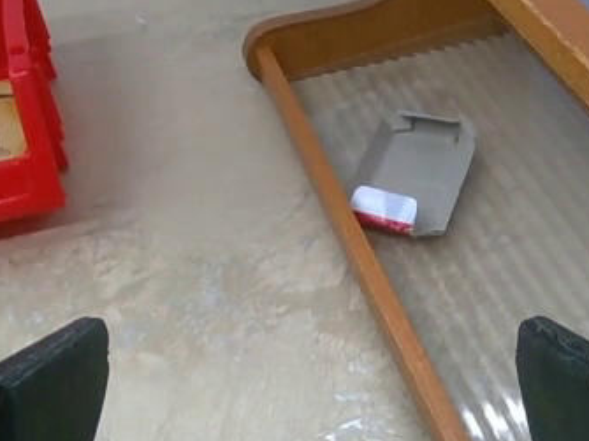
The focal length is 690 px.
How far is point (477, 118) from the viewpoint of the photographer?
0.40 m

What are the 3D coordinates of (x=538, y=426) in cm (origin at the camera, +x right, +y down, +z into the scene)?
(4.9, 4.1, 13.4)

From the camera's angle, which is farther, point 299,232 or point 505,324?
point 299,232

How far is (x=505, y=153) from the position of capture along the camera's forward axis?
381 millimetres

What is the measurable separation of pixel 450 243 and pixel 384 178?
49 mm

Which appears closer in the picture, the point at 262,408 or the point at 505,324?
the point at 262,408

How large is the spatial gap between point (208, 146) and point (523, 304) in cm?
19.6

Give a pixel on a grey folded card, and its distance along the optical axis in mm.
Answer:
(415, 174), 361 mm

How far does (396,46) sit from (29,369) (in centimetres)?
38.0

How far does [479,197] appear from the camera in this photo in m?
0.36

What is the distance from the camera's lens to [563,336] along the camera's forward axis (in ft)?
0.41

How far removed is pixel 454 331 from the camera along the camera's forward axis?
0.31 metres

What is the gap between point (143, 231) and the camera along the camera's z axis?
36.1 cm

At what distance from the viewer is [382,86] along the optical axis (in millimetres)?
433

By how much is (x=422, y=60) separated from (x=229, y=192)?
0.16 metres

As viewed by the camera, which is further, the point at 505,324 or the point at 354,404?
the point at 505,324

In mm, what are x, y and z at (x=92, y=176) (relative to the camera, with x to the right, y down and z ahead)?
(-113, -24, 391)

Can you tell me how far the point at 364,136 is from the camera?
0.40 m
